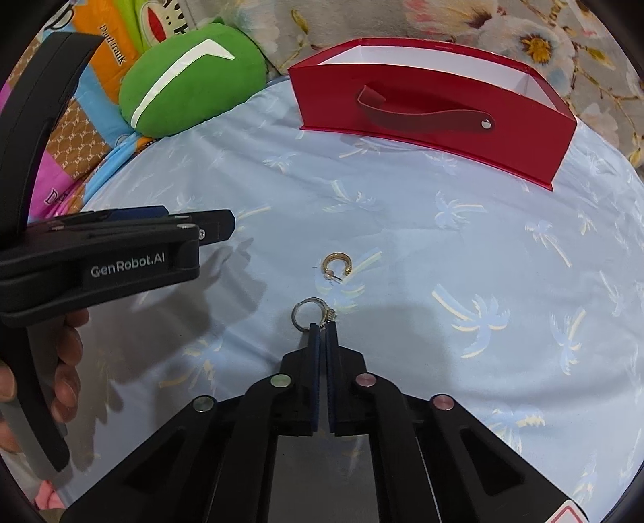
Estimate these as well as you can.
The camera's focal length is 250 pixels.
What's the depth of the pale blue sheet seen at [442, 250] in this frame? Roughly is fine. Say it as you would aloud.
one hundred fifty-two millimetres
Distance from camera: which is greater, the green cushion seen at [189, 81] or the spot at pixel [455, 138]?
the green cushion seen at [189, 81]
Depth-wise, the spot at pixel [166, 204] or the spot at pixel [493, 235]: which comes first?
the spot at pixel [493, 235]
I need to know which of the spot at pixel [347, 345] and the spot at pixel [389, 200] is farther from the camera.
the spot at pixel [389, 200]
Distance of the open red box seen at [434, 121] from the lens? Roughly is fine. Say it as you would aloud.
one hundred eighty-six millimetres
